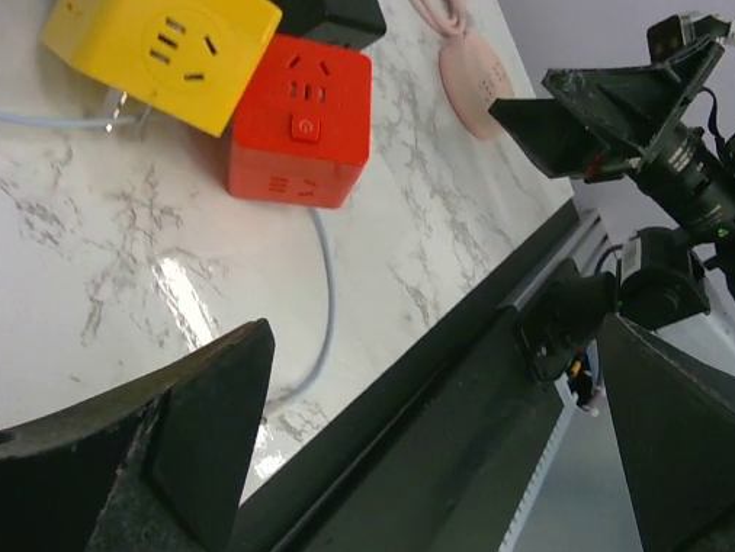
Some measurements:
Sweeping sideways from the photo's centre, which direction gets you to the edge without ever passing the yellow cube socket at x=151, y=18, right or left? right
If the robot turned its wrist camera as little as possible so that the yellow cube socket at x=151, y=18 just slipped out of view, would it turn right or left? right
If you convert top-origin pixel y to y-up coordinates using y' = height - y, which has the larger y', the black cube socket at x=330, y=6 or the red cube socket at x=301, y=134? the black cube socket
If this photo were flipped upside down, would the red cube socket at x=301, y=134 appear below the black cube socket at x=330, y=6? no
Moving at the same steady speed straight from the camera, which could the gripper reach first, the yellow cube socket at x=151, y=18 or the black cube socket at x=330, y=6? the yellow cube socket
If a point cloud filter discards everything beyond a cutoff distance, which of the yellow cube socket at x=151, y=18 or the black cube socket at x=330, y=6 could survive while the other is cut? the yellow cube socket
